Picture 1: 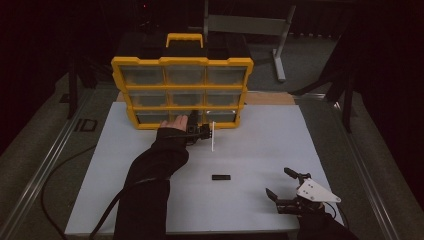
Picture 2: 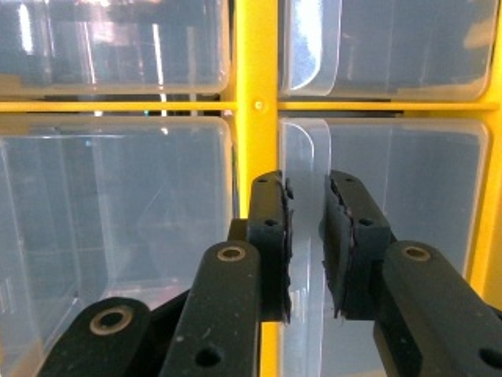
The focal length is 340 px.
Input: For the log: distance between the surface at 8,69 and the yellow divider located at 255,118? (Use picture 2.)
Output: 2.4 inches
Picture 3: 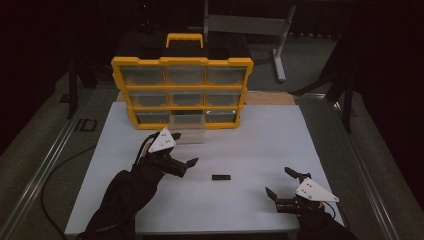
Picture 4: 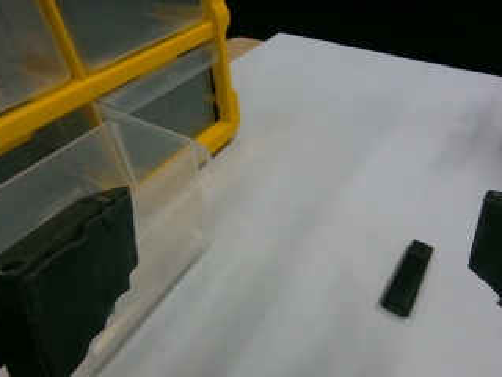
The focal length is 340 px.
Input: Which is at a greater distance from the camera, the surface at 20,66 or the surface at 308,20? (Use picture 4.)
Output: the surface at 308,20
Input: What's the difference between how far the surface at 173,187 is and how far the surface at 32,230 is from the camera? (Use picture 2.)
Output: 0.8 inches
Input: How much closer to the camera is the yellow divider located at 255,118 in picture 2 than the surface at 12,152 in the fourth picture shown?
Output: 4.0 inches
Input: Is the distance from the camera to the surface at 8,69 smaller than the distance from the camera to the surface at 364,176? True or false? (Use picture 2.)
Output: true
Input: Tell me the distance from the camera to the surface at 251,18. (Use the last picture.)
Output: 26.8 inches
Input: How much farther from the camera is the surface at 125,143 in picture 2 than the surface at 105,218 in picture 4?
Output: 1.0 inches
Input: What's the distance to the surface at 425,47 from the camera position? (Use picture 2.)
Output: 4.4 inches
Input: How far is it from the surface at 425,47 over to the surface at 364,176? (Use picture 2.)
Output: 2.0 inches
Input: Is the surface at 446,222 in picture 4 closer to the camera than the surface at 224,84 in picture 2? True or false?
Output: false
